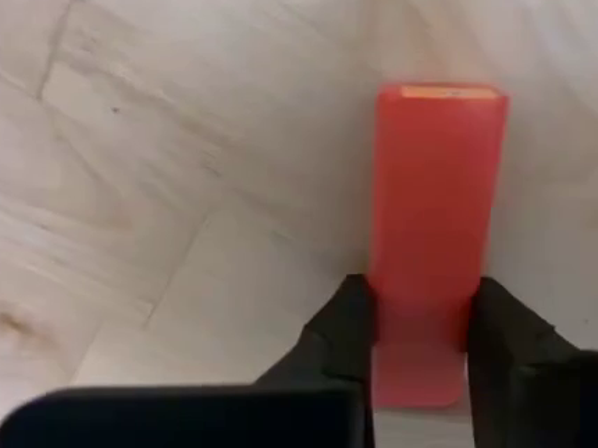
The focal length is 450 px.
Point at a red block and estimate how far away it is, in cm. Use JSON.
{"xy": [438, 120], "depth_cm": 8.0}
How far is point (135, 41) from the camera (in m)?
0.089
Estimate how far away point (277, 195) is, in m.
0.100
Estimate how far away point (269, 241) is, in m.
0.105
